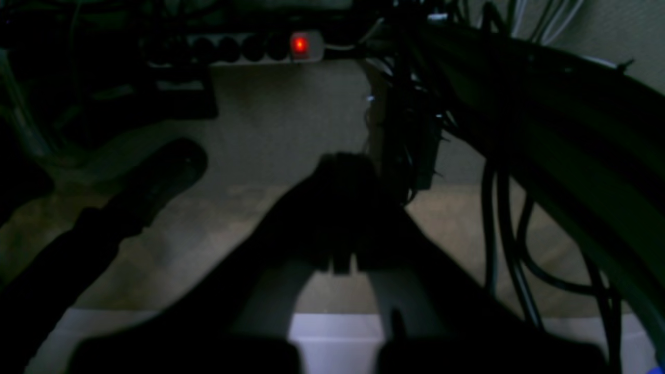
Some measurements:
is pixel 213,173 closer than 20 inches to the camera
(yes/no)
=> no
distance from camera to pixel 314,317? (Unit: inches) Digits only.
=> 40.1
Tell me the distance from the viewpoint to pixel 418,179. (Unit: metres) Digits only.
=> 0.635
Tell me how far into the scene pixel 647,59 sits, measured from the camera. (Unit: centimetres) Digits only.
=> 58.3
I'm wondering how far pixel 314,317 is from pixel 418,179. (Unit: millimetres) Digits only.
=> 672
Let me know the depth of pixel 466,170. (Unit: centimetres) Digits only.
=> 70.1
